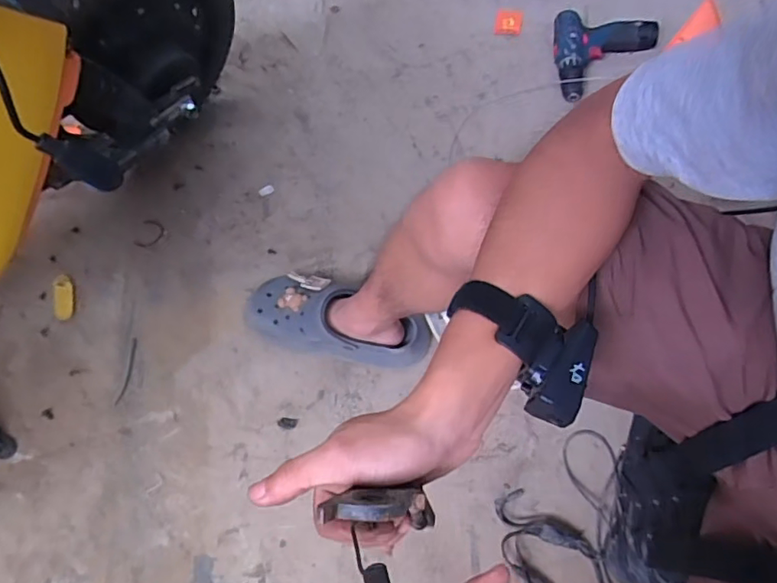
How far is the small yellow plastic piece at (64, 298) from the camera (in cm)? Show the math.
Opposite edges: (64, 274), (64, 321)
True span ≈ 7.4 cm
Apparent span = 321 − 274 = 47 px
Focal length ≈ 550 px
Distance = focal length × true span / apparent span = 550 × 7.4 / 47 = 86.6 cm
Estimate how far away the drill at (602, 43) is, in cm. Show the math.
Opposite edges: (552, 43), (658, 43)
True span ≈ 20.2 cm
Apparent span = 658 − 552 = 106 px
Distance = focal length × true span / apparent span = 550 × 20.2 / 106 = 104.8 cm
